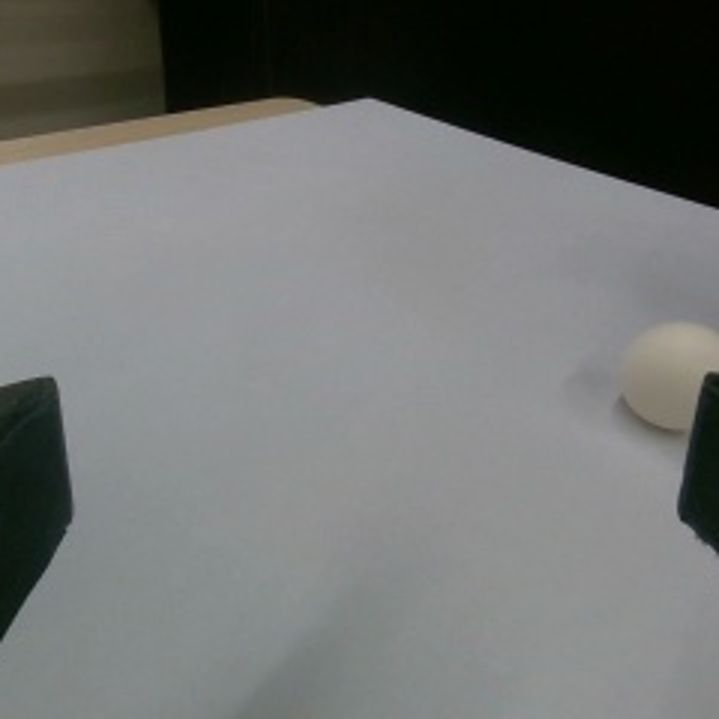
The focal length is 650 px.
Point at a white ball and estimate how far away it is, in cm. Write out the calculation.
Pixel: (681, 352)
Edges: (639, 411), (709, 328)
Span in the image = √((709 - 639)² + (411 - 328)²) = 109 px
Actual span ≈ 3.8 cm
Distance from the camera = focal length × actual span / span in the image = 650 × 3.8 / 109 = 22.7 cm
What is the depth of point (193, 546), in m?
0.184
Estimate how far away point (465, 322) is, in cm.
30.0
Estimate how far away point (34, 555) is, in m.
0.079
